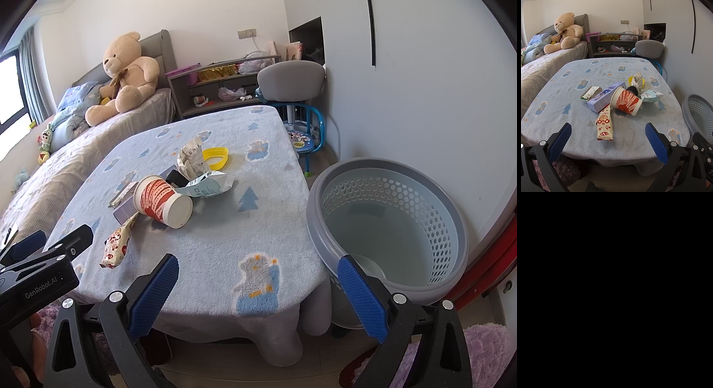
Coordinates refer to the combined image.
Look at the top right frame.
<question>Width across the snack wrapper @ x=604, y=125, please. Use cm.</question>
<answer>4.0 cm</answer>
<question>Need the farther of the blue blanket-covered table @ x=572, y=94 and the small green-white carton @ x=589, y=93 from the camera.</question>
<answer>The blue blanket-covered table</answer>
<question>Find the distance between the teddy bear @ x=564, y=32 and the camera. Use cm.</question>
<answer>113.0 cm</answer>
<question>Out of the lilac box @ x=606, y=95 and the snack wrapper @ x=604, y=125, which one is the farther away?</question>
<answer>The lilac box</answer>
